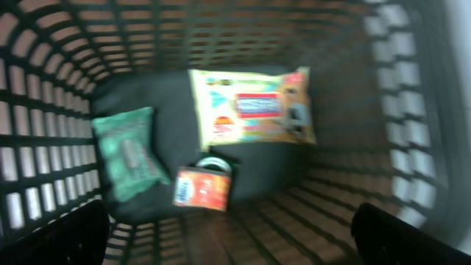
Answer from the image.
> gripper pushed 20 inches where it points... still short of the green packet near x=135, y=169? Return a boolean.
false
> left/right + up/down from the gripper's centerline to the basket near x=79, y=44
6.7 inches to the left; 1.8 inches up
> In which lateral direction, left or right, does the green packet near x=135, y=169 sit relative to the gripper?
left
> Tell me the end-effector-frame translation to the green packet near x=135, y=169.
5.8 inches to the left; 5.0 inches down; 8.4 inches forward
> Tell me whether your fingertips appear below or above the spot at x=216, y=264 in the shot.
above
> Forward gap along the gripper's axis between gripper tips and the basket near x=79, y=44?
~7.8 inches
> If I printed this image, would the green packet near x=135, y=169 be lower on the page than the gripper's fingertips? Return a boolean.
false
